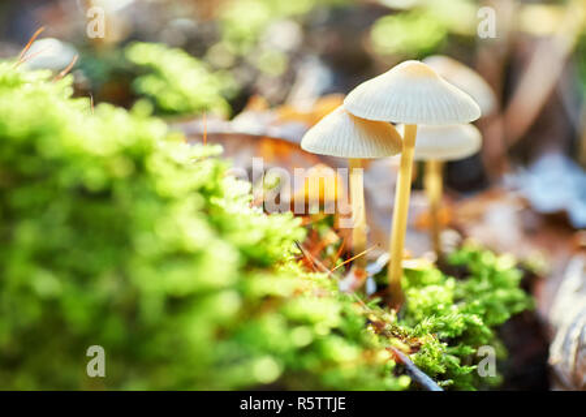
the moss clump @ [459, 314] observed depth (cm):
14.7
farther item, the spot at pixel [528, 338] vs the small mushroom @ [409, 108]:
spot at pixel [528, 338]
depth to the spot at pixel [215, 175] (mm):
128
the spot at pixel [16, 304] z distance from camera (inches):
4.2
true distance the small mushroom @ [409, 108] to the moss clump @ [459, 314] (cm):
4.0
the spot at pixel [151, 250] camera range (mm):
106
